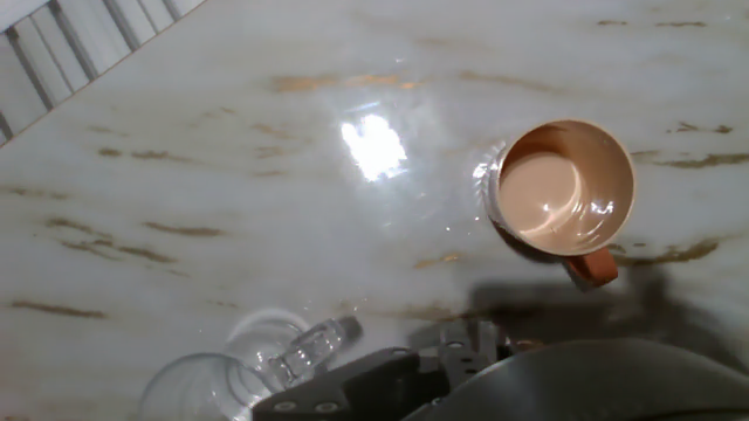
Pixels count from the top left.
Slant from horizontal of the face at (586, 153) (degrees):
89°
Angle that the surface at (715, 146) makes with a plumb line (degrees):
90°
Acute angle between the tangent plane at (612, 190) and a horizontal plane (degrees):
89°
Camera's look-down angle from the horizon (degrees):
84°
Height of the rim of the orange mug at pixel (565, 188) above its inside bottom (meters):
0.094m
